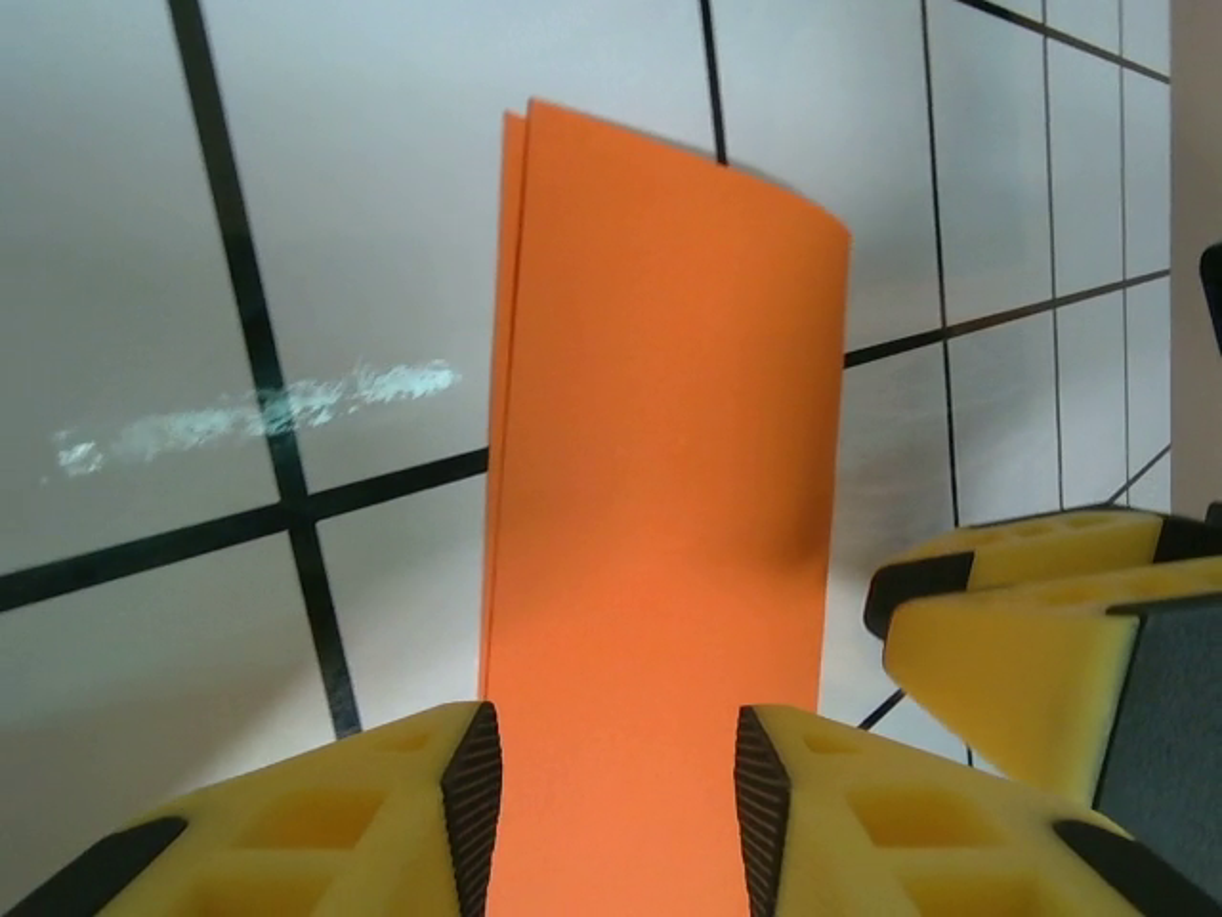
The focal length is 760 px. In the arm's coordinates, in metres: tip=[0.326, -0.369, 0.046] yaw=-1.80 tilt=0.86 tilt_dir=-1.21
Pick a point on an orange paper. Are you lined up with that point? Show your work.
Orange paper: pixel (673, 285)
Where the gripper would land if lowered straight down: (458, 674)
Error right in the image ≈ 0.047 m
Error up in the image ≈ 0.067 m
Image right, in the arm's axes = (cos(yaw), sin(yaw)) = (cos(-1.80), sin(-1.80)) = (-0.227, -0.974)
Image up, in the arm's axes = (-sin(yaw), cos(yaw)) = (0.974, -0.227)
Move = error right × image right + error up × image up = 0.047 × (-0.227, -0.974) + 0.067 × (0.974, -0.227) = (0.055, -0.061) m
Goal = tip + move = (0.326, -0.369) + (0.055, -0.061) = (0.381, -0.430) m
Length of the move = √(0.055² + (-0.061)²) = 0.082 m
Lined up (within 0.02 m)? 0.082 ≥ 0.02, so no
